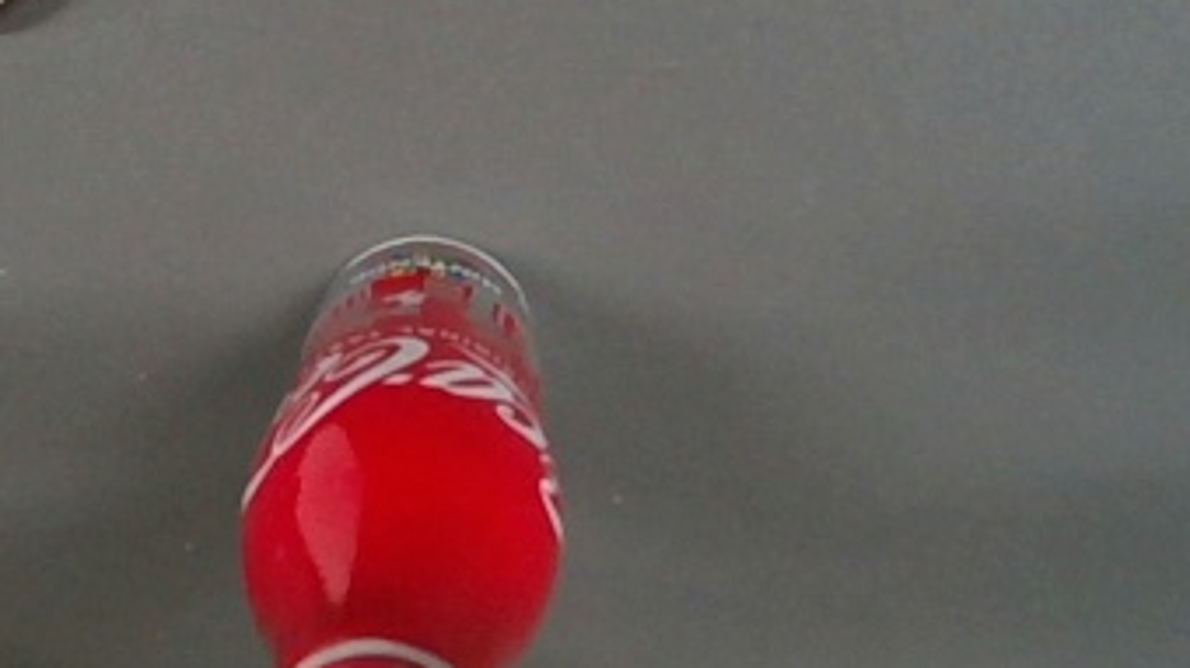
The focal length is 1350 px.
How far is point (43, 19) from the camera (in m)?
0.301
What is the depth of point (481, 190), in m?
0.311
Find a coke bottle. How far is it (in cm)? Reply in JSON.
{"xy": [404, 529], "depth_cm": 18.9}
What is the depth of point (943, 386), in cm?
32.2
